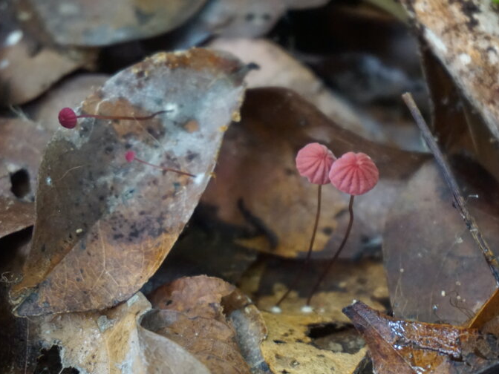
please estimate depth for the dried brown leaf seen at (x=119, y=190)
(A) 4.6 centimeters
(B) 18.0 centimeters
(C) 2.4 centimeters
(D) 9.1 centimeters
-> (B) 18.0 centimeters
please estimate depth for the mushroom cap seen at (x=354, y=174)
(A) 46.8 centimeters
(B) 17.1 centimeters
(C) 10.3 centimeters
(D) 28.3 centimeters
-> (B) 17.1 centimeters
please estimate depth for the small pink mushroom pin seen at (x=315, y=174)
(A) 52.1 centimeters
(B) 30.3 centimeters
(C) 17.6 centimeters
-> (C) 17.6 centimeters
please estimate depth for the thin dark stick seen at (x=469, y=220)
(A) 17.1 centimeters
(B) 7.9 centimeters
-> (A) 17.1 centimeters
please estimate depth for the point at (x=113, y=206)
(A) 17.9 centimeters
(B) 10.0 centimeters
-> (A) 17.9 centimeters
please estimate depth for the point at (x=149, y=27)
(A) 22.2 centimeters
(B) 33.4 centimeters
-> (A) 22.2 centimeters
